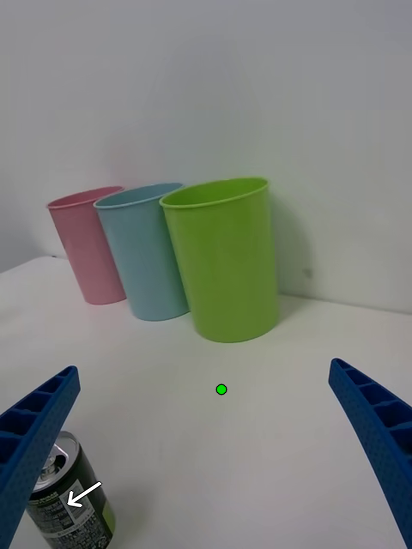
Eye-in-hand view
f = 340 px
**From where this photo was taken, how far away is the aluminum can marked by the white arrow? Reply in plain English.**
Looks like 25.4 cm.

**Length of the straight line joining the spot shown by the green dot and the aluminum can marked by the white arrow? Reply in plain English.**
approx 22.6 cm

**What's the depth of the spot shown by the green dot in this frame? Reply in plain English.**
It's roughly 44.1 cm from the lens.

